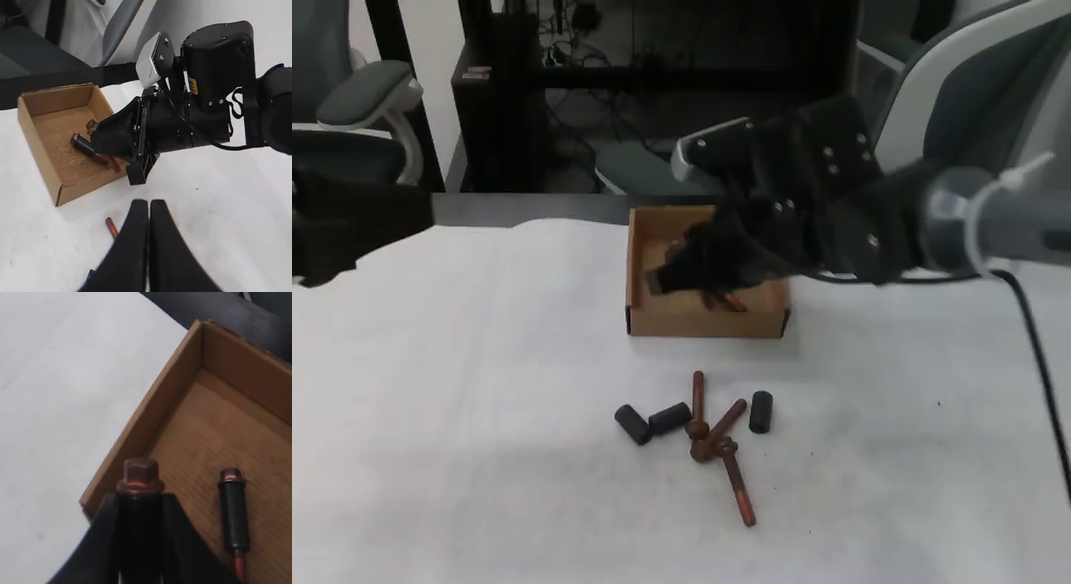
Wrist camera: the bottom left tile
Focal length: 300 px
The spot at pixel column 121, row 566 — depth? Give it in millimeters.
around 108 millimeters
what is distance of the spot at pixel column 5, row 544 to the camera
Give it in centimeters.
around 19.7 centimeters
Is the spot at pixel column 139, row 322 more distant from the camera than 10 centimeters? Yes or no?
yes
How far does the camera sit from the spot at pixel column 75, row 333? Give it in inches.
around 10.7 inches
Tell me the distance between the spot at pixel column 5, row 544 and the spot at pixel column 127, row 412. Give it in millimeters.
around 123 millimeters
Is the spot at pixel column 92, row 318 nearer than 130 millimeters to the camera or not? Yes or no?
no
